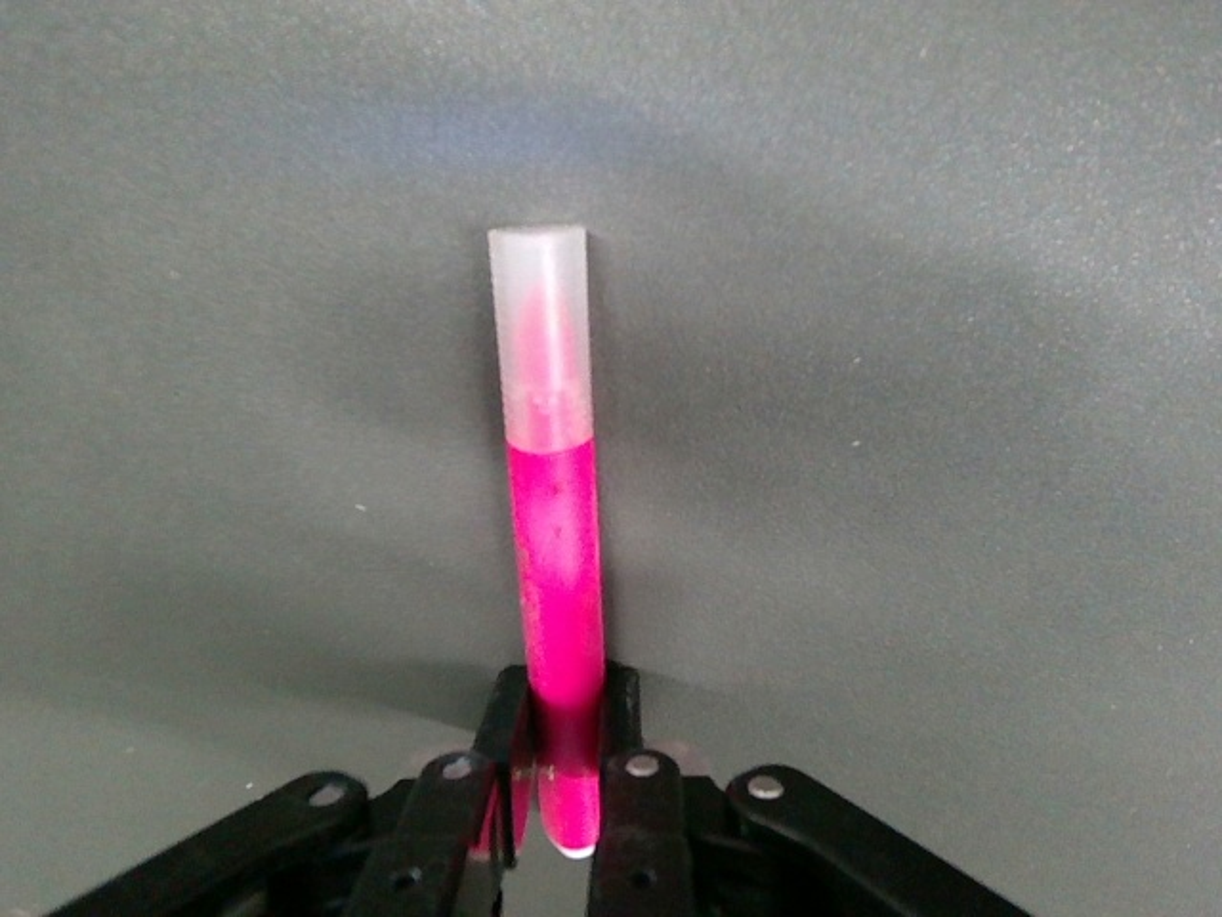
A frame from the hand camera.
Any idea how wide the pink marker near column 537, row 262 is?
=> 1.5 cm
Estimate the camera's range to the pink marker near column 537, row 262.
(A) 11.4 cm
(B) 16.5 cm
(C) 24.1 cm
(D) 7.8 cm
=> A
